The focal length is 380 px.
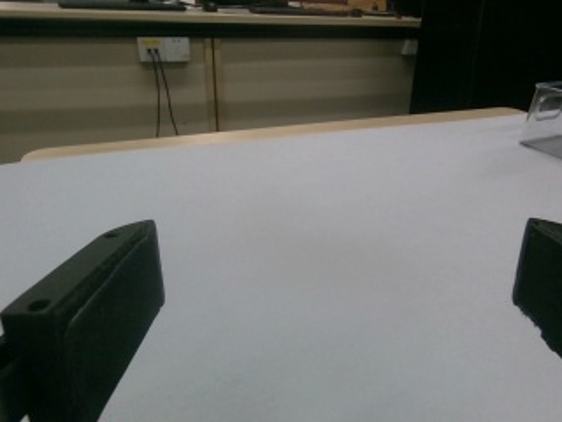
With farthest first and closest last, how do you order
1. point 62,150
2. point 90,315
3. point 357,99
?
point 357,99
point 62,150
point 90,315

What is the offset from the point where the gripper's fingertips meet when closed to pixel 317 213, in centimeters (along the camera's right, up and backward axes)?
(1.4, 0.5, -19.1)

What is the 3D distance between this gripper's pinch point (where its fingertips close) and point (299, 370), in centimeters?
9.4

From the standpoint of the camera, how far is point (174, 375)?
176mm

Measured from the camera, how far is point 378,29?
1.354m

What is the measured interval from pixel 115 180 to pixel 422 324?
0.279m

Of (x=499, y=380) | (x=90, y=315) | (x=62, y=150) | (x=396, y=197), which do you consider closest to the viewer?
(x=90, y=315)

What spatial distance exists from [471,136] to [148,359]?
1.526 feet

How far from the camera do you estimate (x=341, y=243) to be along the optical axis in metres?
0.269

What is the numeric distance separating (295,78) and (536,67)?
0.868m

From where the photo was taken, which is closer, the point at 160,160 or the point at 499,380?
the point at 499,380

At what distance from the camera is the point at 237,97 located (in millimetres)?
1531

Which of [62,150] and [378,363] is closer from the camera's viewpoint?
[378,363]

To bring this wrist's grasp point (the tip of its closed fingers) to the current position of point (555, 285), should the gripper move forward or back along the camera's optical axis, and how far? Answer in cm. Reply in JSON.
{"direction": "back", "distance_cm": 3.5}

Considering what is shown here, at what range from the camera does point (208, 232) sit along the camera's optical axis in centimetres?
27.6

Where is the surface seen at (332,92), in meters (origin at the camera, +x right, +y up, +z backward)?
(0.232, 0.528, -1.689)

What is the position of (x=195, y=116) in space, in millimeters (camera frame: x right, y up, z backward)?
(-328, 363, -1492)

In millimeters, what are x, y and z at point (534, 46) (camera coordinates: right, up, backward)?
(821, 532, -1187)

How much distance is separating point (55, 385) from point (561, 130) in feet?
1.685

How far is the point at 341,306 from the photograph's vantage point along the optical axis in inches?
8.43

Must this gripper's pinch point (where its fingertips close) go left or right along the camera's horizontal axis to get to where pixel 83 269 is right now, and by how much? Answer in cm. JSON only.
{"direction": "left", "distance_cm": 5.0}

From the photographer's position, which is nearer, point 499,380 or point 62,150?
point 499,380

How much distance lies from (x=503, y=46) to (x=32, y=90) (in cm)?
157.4

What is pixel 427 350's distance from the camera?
0.618 feet

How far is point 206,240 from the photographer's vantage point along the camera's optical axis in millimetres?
269

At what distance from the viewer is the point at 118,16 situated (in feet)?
3.970

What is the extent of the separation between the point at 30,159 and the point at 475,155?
1.645ft
